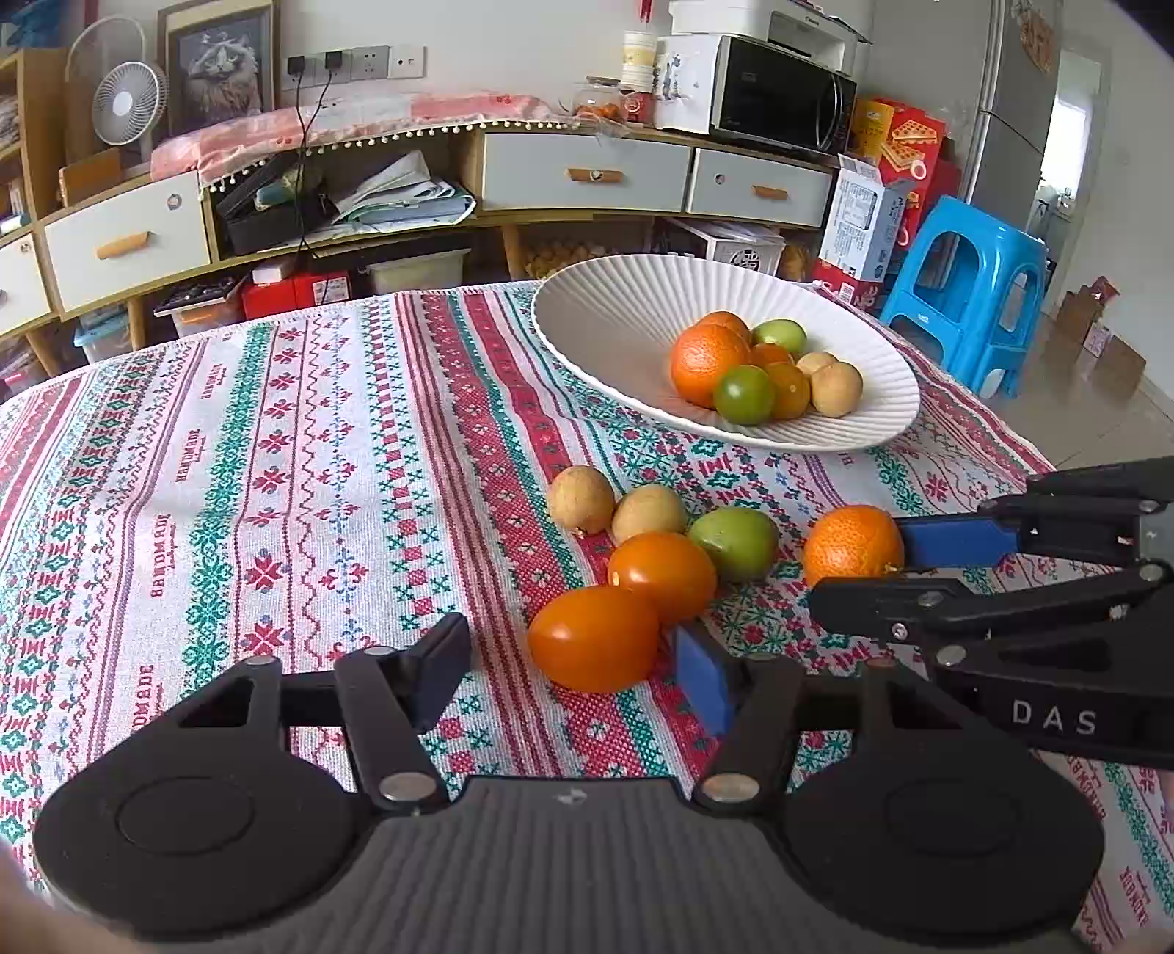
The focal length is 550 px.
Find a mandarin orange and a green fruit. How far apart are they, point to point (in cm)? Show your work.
Mandarin orange: pixel (851, 547), depth ≈ 15.7 cm
Green fruit: pixel (734, 541), depth ≈ 18.6 cm
Offset in the image plane ≈ 3.2 cm
Depth offset = 18.6 − 15.7 = 2.9 cm
Total distance = √(offset in the image plane² + depth offset²) = √(3.2² + 2.9²) = 4.3 cm
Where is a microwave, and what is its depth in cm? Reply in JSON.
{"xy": [778, 96], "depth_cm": 95.3}
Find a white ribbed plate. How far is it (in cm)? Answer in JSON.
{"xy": [587, 294], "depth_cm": 30.2}
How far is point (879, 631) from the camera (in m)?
0.134
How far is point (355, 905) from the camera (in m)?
0.039
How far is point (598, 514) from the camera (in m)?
0.198
